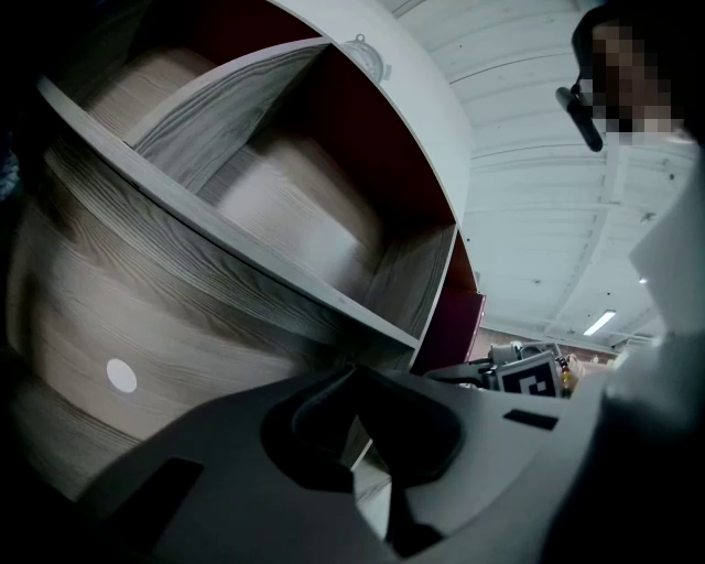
Q: how much farther is the spot at [499, 312] compared to the spot at [271, 283]
A. 307.5 centimeters
B. 167.0 centimeters
A: A.
Q: What distance is the spot at [436, 206] from the camera at?
A. 23.5 centimeters
B. 47.8 centimeters
A: A.
Q: If I'm looking through this camera, how far away is the spot at [502, 280]?
A. 232.8 centimeters
B. 75.9 centimeters
C. 132.9 centimeters
D. 43.3 centimeters
A: A.
Q: How far does the spot at [292, 388] lie from the point of view of this shot?
A. 18.8 centimeters
B. 7.1 centimeters
C. 11.5 centimeters
A: B.
Q: If you measured straight from the spot at [207, 193] to the spot at [502, 280] with a ruler, what would you get?
A. 514.4 centimeters
B. 355.5 centimeters
C. 169.8 centimeters
D. 245.7 centimeters
A: B.
Q: Please tell me the depth of the spot at [241, 334] as seen from the camera.
A. 18.1 centimeters
B. 36.4 centimeters
C. 9.0 centimeters
A: A.
Q: Camera-to-spot at [207, 193] range?
A. 62.9 centimeters
B. 23.5 centimeters
C. 14.4 centimeters
D. 38.5 centimeters
A: C.
Q: Between the spot at [436, 206] and the spot at [271, 283], how far is it?
A. 40.8 centimeters
B. 26.6 centimeters
A: B.
